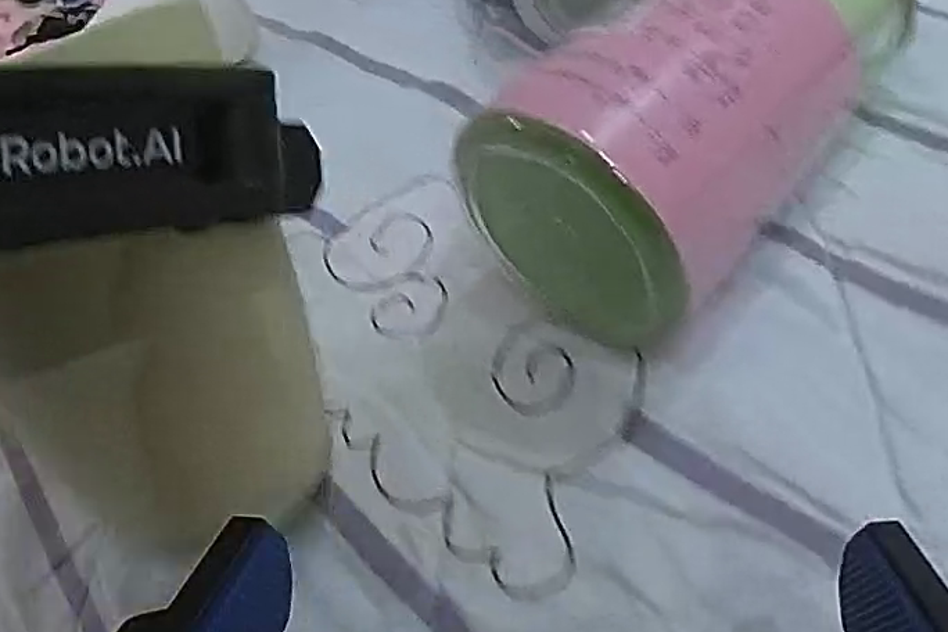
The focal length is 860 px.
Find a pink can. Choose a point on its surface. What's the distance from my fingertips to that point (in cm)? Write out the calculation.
Where the fingertips would meet: pixel (568, 547), depth ≈ 12.9 cm
Pink can: pixel (634, 158), depth ≈ 16.4 cm
Forward = object depth - fingertip depth = 16.4 - 12.9 = 3.5 cm
Right of the fingertips ≈ 1.3 cm
Down from the fingertips ≈ -6.6 cm
Total distance = √(forward² + right² + down²) = √(3.5² + 1.3² + (-6.6)²) = 7.6 cm
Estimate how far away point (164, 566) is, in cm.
18.7
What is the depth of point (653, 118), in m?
0.168
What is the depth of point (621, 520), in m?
0.173
